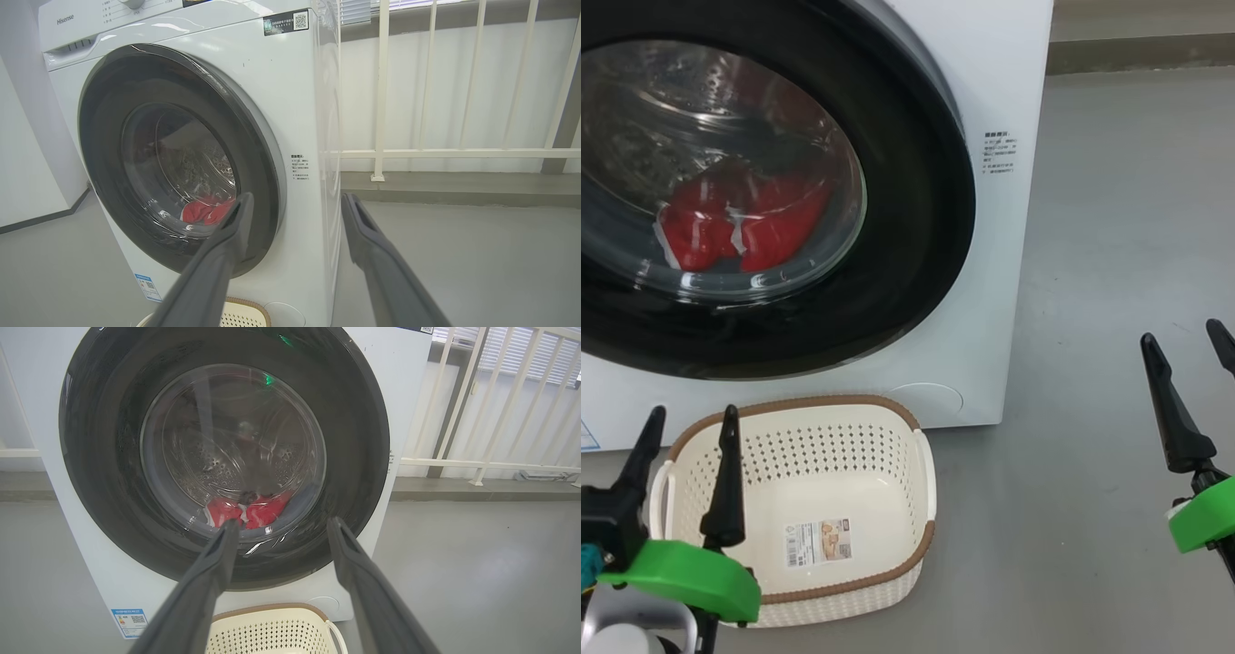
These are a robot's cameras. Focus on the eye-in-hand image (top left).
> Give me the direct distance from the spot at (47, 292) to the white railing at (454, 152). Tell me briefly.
201.8cm or so.
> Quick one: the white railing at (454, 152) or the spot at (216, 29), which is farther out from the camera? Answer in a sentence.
The white railing at (454, 152), it's more distant.
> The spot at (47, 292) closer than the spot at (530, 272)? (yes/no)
no
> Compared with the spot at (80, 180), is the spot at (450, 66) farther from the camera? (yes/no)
no
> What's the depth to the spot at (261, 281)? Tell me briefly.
Roughly 53.9cm.
